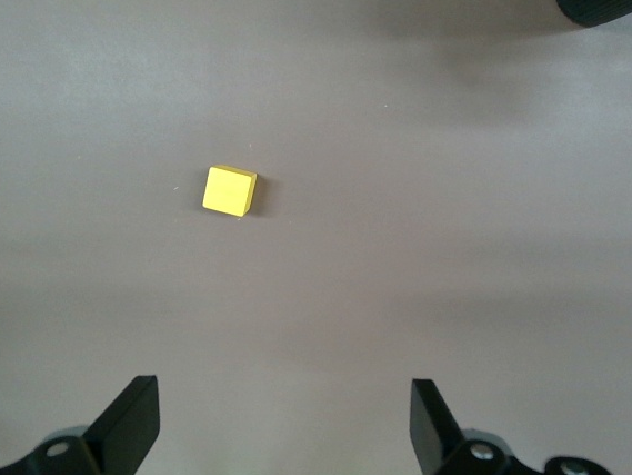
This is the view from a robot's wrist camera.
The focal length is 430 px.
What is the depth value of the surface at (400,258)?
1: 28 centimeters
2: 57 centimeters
2
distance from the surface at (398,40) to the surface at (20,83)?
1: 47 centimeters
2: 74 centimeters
1
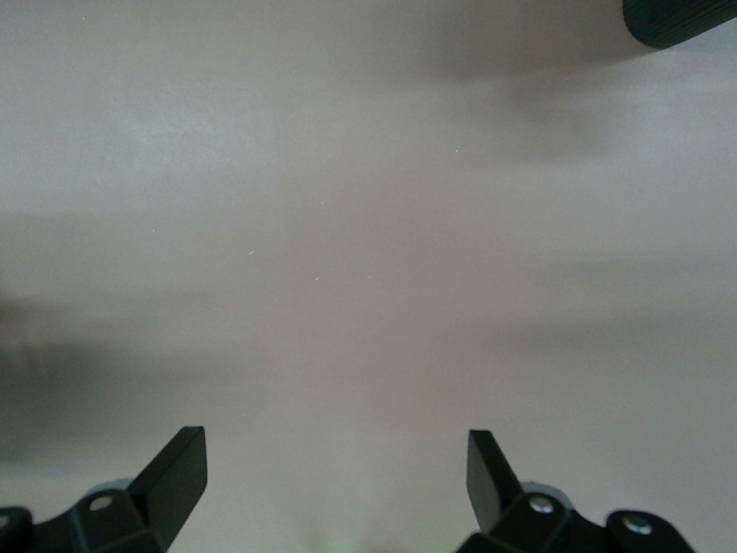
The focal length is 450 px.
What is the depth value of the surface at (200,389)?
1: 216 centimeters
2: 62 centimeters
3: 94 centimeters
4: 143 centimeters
2
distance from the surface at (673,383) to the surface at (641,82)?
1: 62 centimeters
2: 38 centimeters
2
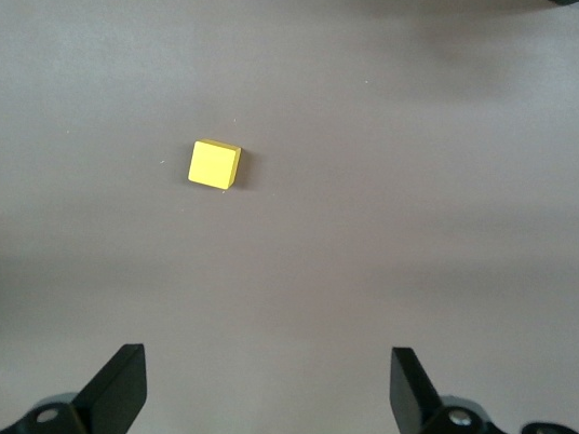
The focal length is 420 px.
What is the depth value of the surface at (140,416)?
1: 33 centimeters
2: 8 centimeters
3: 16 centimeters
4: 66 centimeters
4
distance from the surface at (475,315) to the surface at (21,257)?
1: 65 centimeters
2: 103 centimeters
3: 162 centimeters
1
